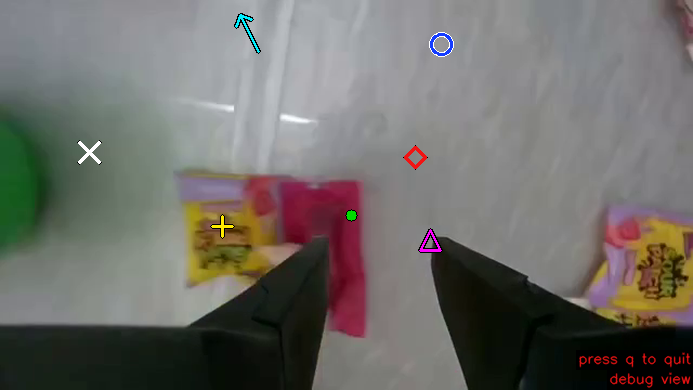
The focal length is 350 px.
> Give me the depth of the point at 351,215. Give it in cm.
approx. 24 cm
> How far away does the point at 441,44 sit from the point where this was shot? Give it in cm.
approx. 22 cm
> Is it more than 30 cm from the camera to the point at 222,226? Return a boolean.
false
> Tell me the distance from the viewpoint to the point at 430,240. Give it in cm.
approx. 25 cm
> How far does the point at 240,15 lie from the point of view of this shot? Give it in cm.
approx. 22 cm
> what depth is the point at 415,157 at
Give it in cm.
approx. 24 cm
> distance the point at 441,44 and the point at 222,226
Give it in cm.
approx. 18 cm
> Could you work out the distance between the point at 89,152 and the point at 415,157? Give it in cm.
approx. 21 cm
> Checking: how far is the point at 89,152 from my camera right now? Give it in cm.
approx. 23 cm
